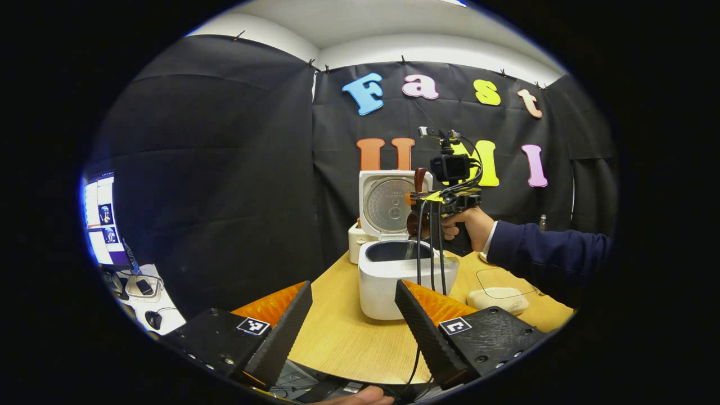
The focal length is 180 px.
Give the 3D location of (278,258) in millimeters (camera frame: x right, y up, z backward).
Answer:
(-384, -285, -760)

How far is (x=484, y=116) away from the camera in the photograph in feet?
2.337

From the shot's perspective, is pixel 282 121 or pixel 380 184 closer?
pixel 380 184

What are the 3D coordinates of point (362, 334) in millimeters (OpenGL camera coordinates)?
(8, -312, -288)

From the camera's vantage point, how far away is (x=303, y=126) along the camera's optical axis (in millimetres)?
854

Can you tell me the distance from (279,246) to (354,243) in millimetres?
381

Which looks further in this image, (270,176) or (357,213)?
(357,213)

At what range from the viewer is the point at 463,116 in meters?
0.750

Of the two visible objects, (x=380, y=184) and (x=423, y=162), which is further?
(x=423, y=162)

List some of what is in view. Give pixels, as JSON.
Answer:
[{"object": "open cooker", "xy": [400, 275]}]

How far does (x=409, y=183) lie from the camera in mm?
512

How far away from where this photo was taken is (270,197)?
734 millimetres

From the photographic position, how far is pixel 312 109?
0.912 m

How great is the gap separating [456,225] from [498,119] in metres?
0.952

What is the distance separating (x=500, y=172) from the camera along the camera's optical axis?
2.379 feet

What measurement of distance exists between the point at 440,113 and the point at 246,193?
1.054 meters

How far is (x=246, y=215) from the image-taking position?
638 mm

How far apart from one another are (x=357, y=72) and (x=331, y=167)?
0.769 m
